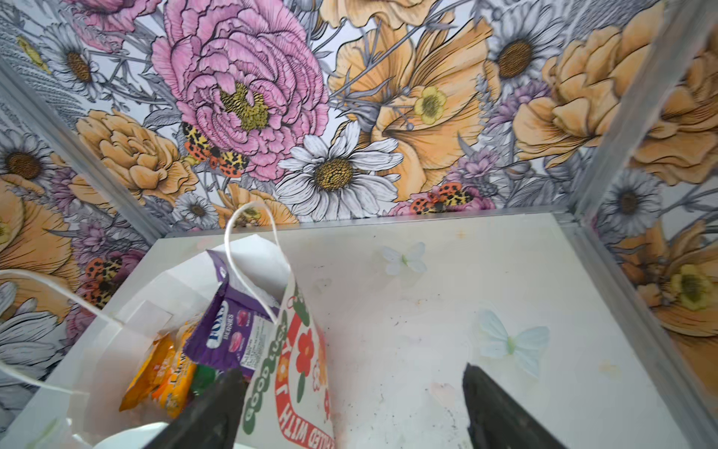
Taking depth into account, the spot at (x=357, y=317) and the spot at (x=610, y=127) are 59.7cm apart.
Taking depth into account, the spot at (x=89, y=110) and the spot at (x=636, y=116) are 112.2cm apart.
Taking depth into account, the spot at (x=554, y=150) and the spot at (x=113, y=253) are 113.6cm apart.
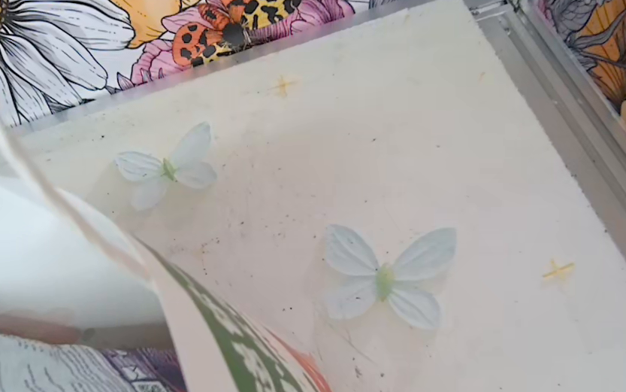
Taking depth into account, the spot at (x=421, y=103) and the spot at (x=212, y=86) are 22.7cm apart.
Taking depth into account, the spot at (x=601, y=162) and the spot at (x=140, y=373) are 44.3cm apart.
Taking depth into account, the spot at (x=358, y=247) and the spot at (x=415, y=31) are 26.0cm apart.
